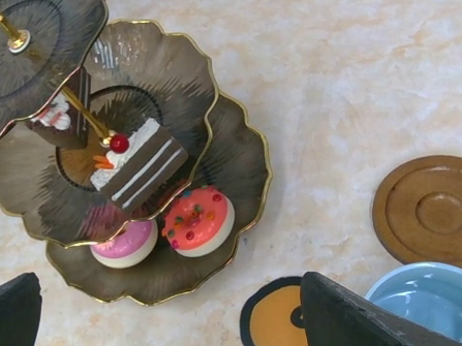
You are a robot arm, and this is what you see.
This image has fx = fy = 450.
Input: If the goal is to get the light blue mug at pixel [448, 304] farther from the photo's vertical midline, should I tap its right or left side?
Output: Left
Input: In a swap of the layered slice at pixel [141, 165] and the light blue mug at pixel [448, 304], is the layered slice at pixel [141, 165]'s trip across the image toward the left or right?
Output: Right
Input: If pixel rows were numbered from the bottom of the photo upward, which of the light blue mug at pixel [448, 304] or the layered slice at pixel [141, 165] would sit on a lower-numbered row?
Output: The light blue mug
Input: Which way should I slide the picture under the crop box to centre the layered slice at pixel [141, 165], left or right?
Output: Right
